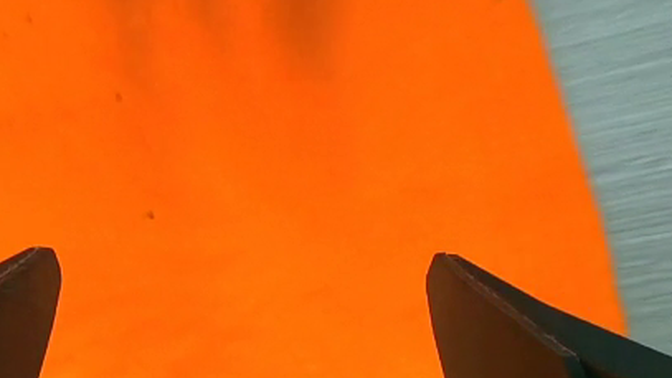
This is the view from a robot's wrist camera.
[request] The orange t-shirt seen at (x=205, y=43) sits on which side of the fingers, left or right?
[reply] Left
[request] Please report the distance between the lens and the orange t-shirt. Answer in inches.
[reply] Approximately 8.6 inches
